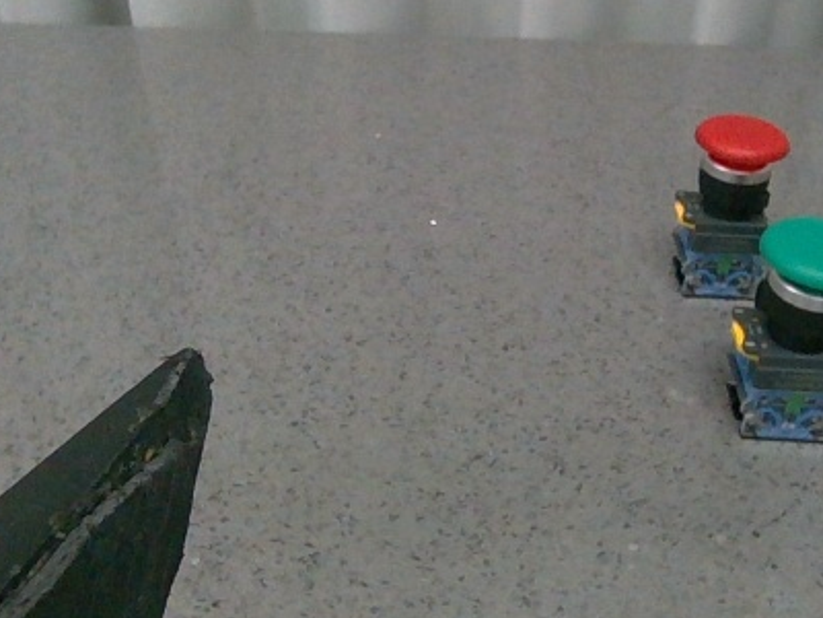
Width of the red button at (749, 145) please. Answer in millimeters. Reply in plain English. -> A gripper closing on the red button at (749, 145) needs an opening of about 35 mm.
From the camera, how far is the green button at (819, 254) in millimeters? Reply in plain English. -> The green button at (819, 254) appears at a camera distance of 260 mm.
